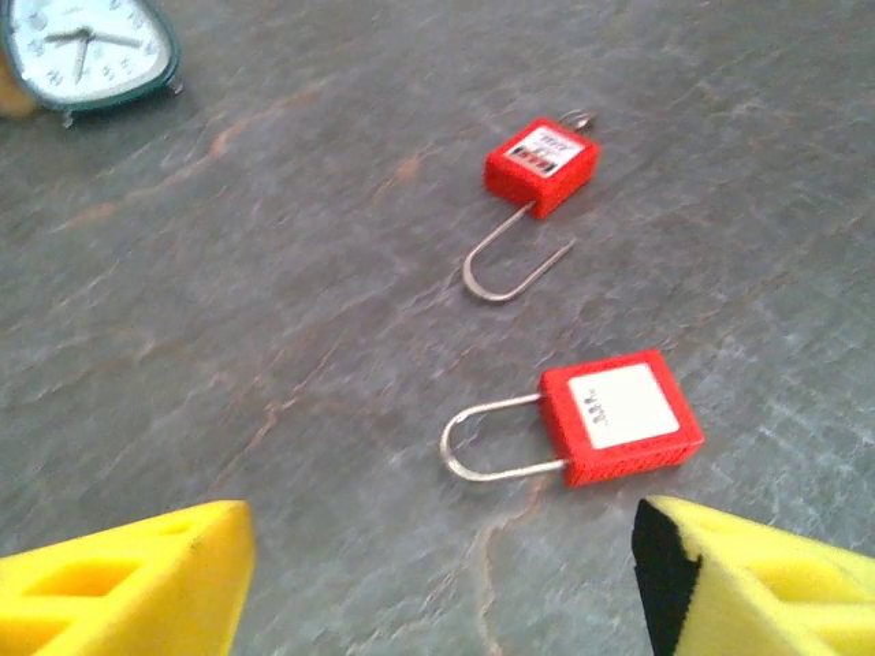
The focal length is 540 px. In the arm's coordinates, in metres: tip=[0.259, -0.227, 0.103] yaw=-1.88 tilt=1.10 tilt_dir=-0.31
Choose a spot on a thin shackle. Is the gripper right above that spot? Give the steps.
Thin shackle: at (451, 461)
Going straight down, the gripper lands at: (438, 619)
Offset right in the image ≈ 0.005 m
Offset up in the image ≈ 0.047 m
Image right, in the arm's axes = (cos(yaw), sin(yaw)) = (cos(-1.88), sin(-1.88)) = (-0.304, -0.953)
Image up, in the arm's axes = (-sin(yaw), cos(yaw)) = (0.953, -0.304)
Move = offset right · image right + offset up · image up = 0.005 · (-0.304, -0.953) + 0.047 · (0.953, -0.304) = (0.043, -0.019) m
Target = tip + move = (0.259, -0.227) + (0.043, -0.019) = (0.302, -0.246) m
Distance to move = √(0.043² + (-0.019)²) = 0.047 m
Lined up (within 0.02 m)? 0.047 ≥ 0.02, so no
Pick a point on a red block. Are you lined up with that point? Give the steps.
Red block: at (539, 167)
Going straight down, the gripper lands at: (438, 619)
Offset right in the image ≈ 0.049 m
Offset up in the image ≈ 0.191 m
Image right, in the arm's axes = (cos(yaw), sin(yaw)) = (cos(-1.88), sin(-1.88)) = (-0.304, -0.953)
Image up, in the arm's axes = (-sin(yaw), cos(yaw)) = (0.953, -0.304)
Move = offset right · image right + offset up · image up = 0.049 · (-0.304, -0.953) + 0.191 · (0.953, -0.304) = (0.167, -0.105) m
Target = tip + move = (0.259, -0.227) + (0.167, -0.105) = (0.426, -0.332) m
Distance to move = √(0.167² + (-0.105)²) = 0.197 m
Lined up (within 0.02 m)? 0.197 ≥ 0.02, so no
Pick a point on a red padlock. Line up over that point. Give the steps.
Red padlock: at (618, 416)
Going straight down, the gripper lands at: (438, 619)
Offset right in the image ≈ 0.062 m
Offset up in the image ≈ 0.059 m
Image right, in the arm's axes = (cos(yaw), sin(yaw)) = (cos(-1.88), sin(-1.88)) = (-0.304, -0.953)
Image up, in the arm's axes = (-sin(yaw), cos(yaw)) = (0.953, -0.304)
Move = offset right · image right + offset up · image up = 0.062 · (-0.304, -0.953) + 0.059 · (0.953, -0.304) = (0.037, -0.077) m
Target = tip + move = (0.259, -0.227) + (0.037, -0.077) = (0.296, -0.304) m
Distance to move = √(0.037² + (-0.077)²) = 0.085 m
Lined up to begin with (within 0.02 m)? 0.085 ≥ 0.02, so no
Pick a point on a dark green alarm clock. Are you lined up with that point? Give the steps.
Dark green alarm clock: at (86, 55)
Going straight down, the gripper lands at: (438, 619)
Offset right in the image ≈ -0.198 m
Offset up in the image ≈ 0.275 m
Image right, in the arm's axes = (cos(yaw), sin(yaw)) = (cos(-1.88), sin(-1.88)) = (-0.304, -0.953)
Image up, in the arm's axes = (-sin(yaw), cos(yaw)) = (0.953, -0.304)
Move = offset right · image right + offset up · image up = -0.198 · (-0.304, -0.953) + 0.275 · (0.953, -0.304) = (0.322, 0.105) m
Target = tip + move = (0.259, -0.227) + (0.322, 0.105) = (0.581, -0.122) m
Distance to move = √(0.322² + 0.105²) = 0.339 m
Lined up (within 0.02 m)? 0.339 ≥ 0.02, so no
